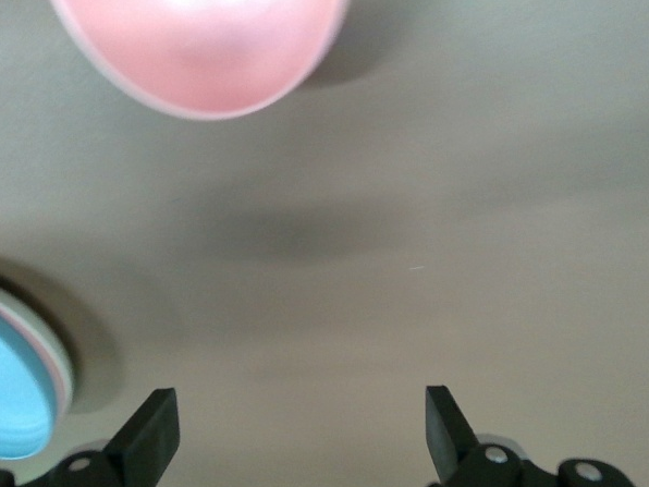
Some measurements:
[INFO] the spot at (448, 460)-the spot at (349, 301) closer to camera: The spot at (448, 460).
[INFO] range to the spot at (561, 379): 13 inches.
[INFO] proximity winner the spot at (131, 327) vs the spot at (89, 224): The spot at (89, 224).
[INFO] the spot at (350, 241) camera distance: 12 inches.
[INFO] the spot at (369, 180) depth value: 11 inches.
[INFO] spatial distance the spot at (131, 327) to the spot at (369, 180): 10 inches.
